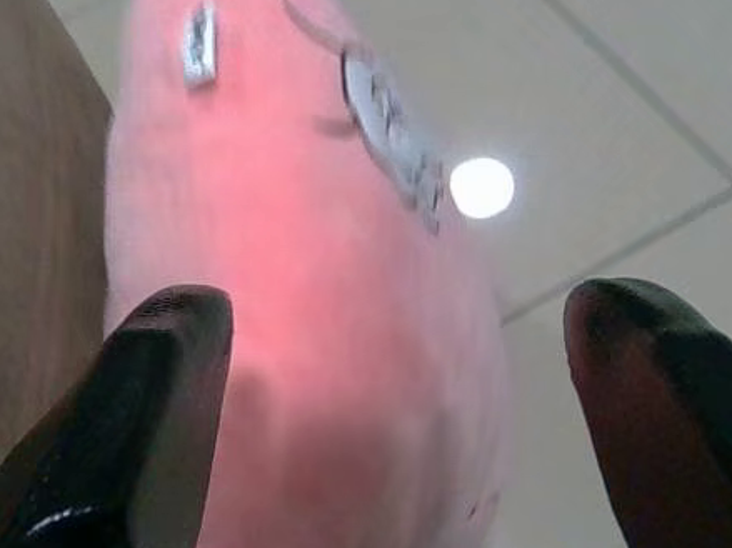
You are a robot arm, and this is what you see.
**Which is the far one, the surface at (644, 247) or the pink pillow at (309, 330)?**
the surface at (644, 247)

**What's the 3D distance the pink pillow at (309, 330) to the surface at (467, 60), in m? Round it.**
~0.52 m

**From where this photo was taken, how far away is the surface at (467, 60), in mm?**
~645 mm

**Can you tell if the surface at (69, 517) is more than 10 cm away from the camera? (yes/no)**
no

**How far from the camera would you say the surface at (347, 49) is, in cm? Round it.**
~23 cm

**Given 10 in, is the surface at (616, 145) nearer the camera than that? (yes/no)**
no

